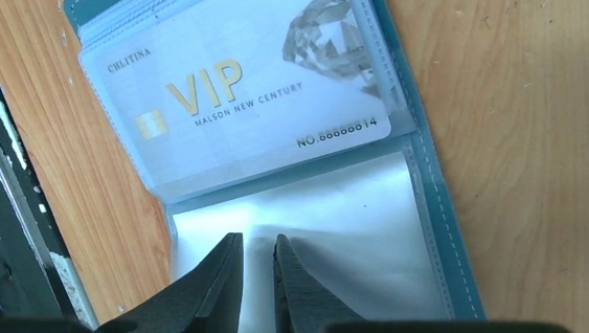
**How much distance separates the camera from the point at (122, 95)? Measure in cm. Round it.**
15 centimeters

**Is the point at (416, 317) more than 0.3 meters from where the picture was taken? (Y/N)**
N

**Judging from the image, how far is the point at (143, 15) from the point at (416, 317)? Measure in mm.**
128 millimeters

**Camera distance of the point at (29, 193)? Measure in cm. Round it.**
20 centimeters

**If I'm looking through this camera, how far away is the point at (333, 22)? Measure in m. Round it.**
0.12 meters

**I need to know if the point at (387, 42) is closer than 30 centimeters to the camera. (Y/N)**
Y

